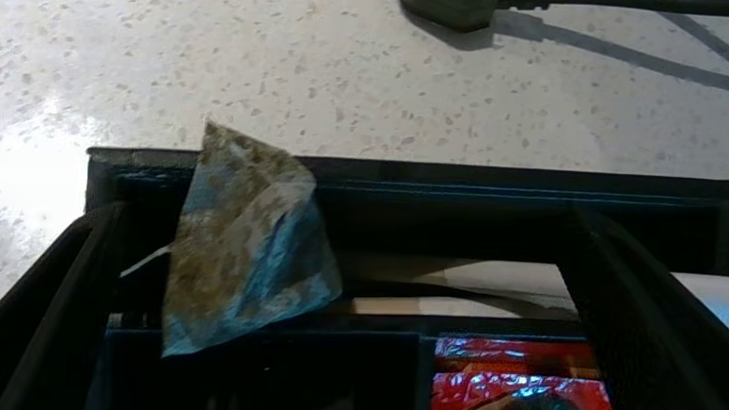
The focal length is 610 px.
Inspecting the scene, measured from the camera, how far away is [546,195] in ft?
0.50

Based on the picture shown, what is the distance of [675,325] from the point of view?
0.10m

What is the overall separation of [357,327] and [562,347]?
6.6 centimetres

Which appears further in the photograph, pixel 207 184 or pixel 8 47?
pixel 8 47

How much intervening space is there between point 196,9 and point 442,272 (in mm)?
149

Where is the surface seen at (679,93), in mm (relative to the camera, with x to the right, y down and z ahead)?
(136, -48, 285)

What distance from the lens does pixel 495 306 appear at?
159 millimetres

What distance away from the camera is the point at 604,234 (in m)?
0.12

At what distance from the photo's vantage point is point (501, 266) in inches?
6.45

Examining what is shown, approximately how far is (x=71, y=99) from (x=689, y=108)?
0.26m

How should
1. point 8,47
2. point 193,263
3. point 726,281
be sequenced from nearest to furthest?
1. point 193,263
2. point 726,281
3. point 8,47

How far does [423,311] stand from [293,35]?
5.53 inches

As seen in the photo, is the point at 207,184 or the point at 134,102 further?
the point at 134,102

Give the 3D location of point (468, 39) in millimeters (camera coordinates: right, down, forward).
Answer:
(42, -69, 265)

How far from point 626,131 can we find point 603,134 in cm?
1.1

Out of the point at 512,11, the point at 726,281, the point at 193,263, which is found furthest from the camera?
the point at 512,11

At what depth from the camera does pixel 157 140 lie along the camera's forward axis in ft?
0.73

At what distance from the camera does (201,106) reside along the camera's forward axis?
0.23m

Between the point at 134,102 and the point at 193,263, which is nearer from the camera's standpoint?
the point at 193,263

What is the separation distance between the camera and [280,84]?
239 millimetres

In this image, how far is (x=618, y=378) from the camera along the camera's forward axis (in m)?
0.10

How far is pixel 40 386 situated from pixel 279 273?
0.06 meters

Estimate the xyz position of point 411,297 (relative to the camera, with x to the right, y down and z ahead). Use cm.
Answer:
(1.2, 2.5, 16.3)
